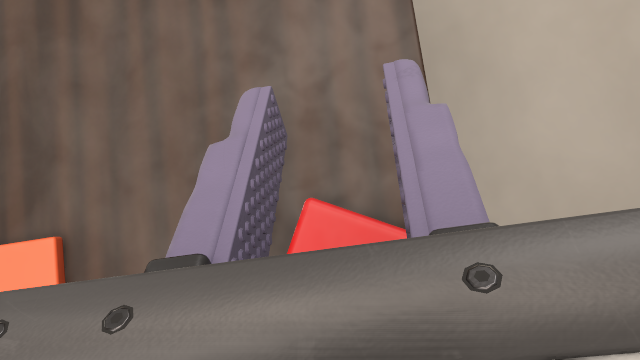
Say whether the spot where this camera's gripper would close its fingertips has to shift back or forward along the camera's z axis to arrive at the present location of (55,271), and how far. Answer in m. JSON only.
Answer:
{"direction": "forward", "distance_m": 0.116}

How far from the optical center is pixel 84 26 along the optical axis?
28.9cm

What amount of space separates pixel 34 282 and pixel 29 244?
22 millimetres

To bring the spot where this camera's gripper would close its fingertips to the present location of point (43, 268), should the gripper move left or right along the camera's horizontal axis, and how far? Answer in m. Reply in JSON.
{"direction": "left", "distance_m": 0.162}

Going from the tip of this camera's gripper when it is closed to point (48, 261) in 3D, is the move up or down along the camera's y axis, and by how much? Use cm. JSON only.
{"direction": "down", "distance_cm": 7.2}

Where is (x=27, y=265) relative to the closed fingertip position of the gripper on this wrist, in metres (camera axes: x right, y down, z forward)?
(-0.172, 0.074, 0.119)

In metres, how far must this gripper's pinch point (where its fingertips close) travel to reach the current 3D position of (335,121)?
0.10

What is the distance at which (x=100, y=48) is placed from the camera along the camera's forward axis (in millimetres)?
285

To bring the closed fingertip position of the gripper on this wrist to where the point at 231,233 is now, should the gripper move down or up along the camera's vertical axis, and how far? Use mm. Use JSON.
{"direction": "down", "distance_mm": 36}

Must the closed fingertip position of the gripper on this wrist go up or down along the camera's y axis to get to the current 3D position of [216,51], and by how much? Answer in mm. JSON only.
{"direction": "up", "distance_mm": 49}

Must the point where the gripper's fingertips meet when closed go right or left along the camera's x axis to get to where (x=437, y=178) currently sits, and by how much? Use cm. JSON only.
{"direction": "right", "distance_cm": 1.9}

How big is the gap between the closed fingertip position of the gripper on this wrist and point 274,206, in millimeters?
42

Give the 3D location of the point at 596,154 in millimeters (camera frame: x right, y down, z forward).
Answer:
(562, -52, 953)

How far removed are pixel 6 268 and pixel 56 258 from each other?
0.105ft

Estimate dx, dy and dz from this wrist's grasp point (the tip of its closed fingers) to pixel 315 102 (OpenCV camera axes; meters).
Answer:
(-0.006, -0.017, 0.107)

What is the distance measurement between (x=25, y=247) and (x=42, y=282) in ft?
0.08

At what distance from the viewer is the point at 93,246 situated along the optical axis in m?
0.27

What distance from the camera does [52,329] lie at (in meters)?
0.07

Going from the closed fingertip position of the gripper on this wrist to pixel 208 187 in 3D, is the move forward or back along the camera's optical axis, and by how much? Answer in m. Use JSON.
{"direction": "back", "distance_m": 0.040}

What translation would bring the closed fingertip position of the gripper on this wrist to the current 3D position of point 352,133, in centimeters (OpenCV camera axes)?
(1.3, 0.0, 10.1)
